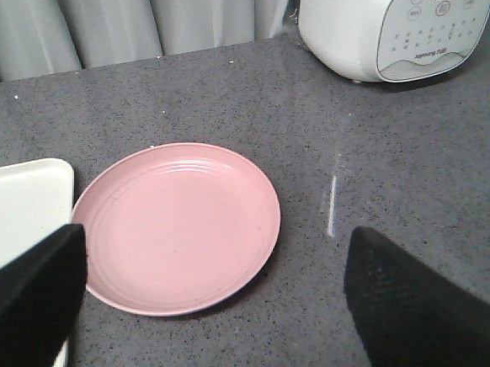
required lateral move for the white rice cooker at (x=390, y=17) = right
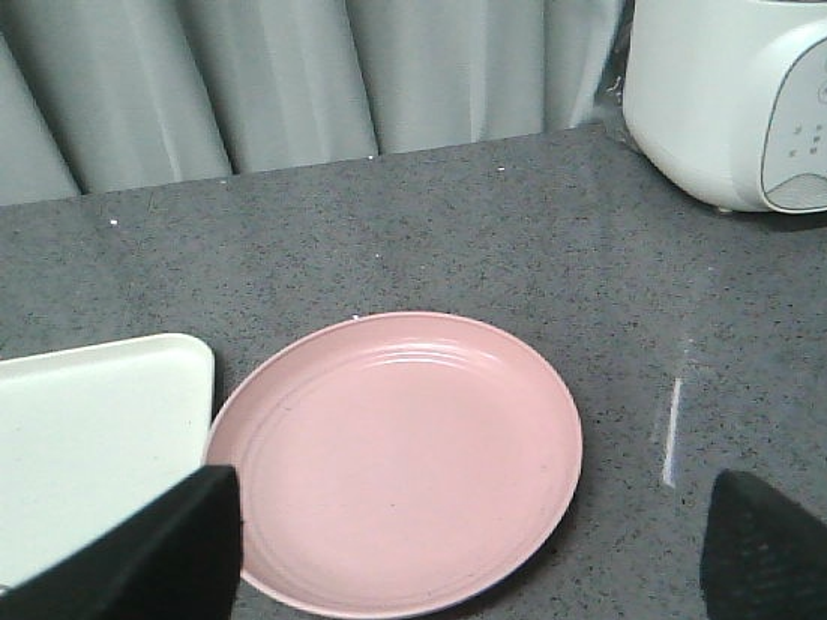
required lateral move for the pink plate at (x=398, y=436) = left
